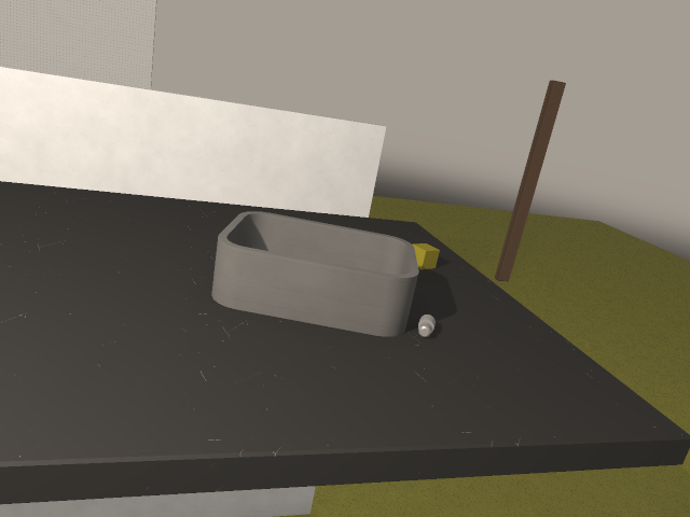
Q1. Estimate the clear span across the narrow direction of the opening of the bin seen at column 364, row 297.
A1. 12.8 centimetres

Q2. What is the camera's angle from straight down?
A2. 72 deg

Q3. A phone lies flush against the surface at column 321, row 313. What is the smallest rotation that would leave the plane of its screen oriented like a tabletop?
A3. 90 deg

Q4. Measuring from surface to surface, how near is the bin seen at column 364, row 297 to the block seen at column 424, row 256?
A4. 9.9 centimetres

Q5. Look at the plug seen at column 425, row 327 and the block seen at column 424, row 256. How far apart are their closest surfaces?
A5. 18.1 centimetres

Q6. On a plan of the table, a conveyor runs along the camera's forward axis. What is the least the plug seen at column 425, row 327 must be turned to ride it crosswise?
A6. 76 deg

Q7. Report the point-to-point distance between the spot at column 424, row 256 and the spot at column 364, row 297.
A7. 24.1 centimetres

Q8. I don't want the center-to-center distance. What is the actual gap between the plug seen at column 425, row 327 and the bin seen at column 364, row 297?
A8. 1.1 centimetres

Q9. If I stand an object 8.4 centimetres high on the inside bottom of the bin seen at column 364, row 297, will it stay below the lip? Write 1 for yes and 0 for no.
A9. 0

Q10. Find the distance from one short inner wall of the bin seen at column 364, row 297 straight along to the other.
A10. 18.5 centimetres

